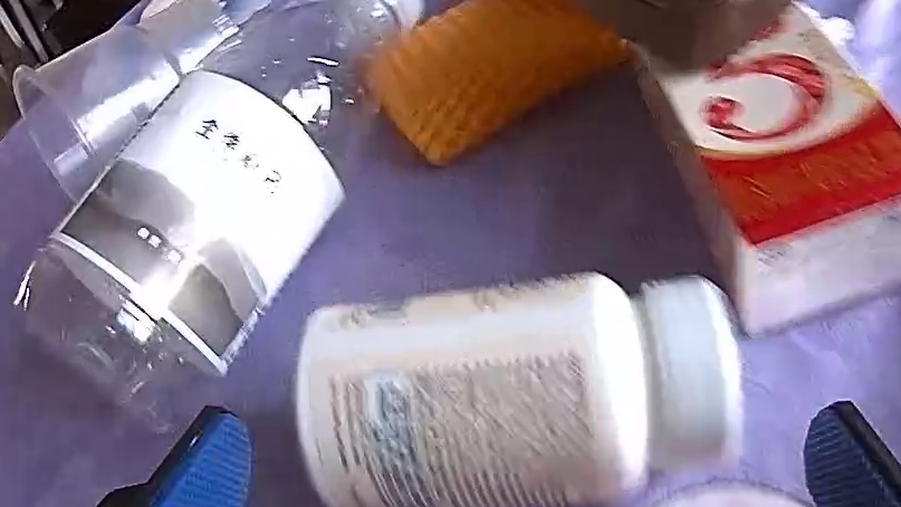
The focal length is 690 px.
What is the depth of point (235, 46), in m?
0.201
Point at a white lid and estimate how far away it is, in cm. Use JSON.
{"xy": [692, 373], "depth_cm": 11.9}
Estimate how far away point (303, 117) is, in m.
0.192
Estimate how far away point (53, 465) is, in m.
0.173
